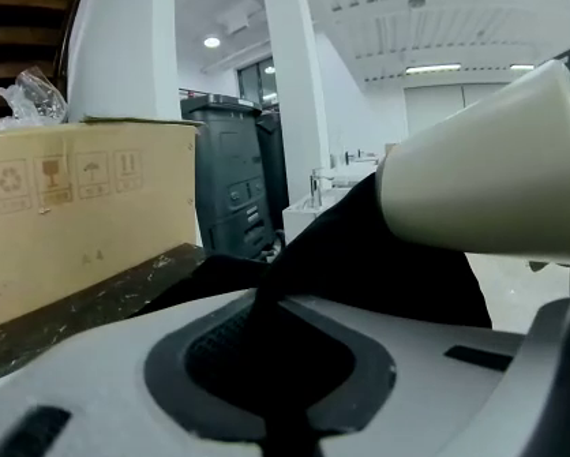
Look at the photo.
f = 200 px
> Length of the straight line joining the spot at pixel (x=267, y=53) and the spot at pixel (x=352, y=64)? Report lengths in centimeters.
Roughly 268.7 cm.
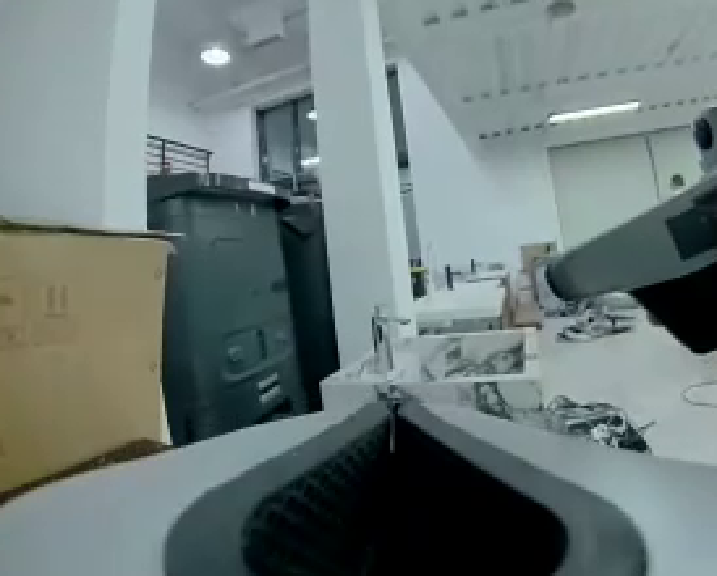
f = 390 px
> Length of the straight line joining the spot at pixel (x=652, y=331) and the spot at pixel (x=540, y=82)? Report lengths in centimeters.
Roughly 282.9 cm.
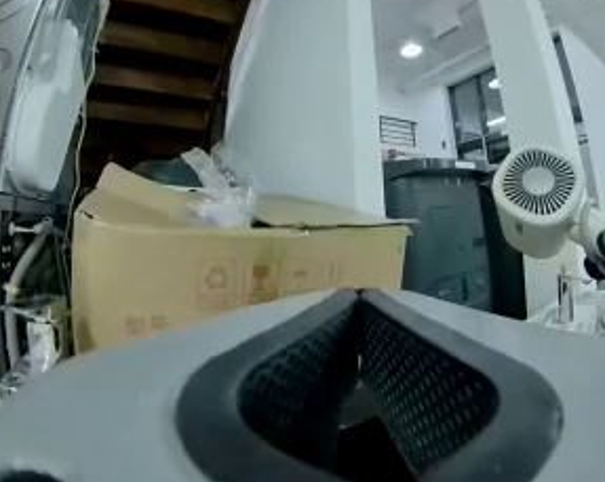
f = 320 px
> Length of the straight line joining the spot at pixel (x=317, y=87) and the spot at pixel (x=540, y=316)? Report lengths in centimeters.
Roughly 101.8 cm.
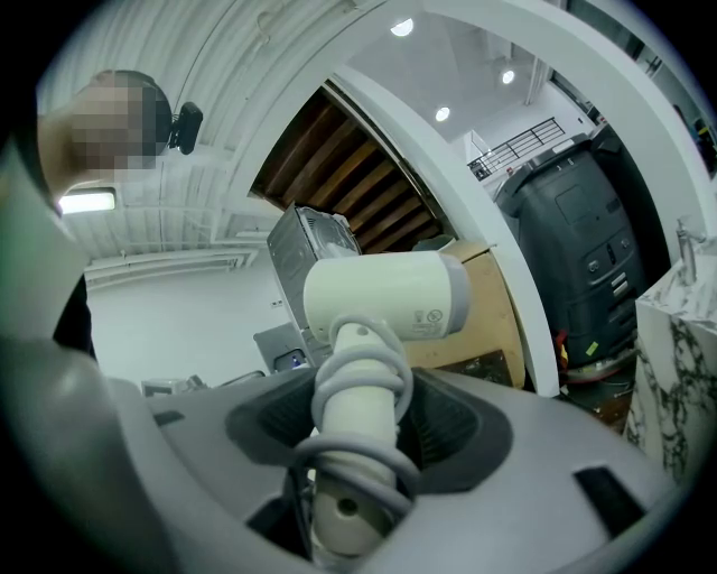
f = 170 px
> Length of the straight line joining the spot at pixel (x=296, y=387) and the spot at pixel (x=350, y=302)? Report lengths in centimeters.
Roughly 5.4 cm.
